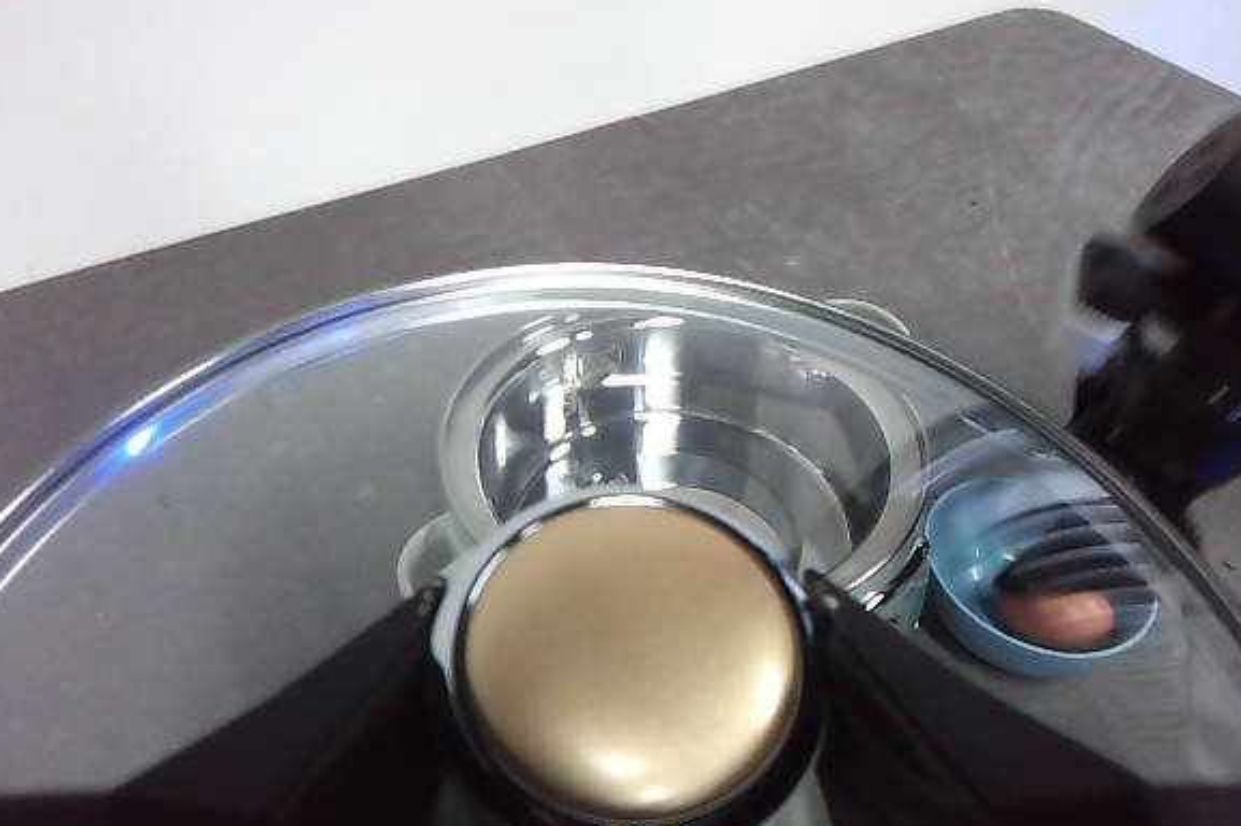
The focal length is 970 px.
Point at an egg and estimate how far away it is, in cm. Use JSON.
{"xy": [1061, 616], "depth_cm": 50.0}
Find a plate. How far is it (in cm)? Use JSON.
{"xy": [975, 611], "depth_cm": 50.5}
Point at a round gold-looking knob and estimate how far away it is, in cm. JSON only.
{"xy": [631, 661], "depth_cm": 9.9}
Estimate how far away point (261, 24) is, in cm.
75.4
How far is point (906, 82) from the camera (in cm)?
101.1
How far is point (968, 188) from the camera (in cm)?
86.2
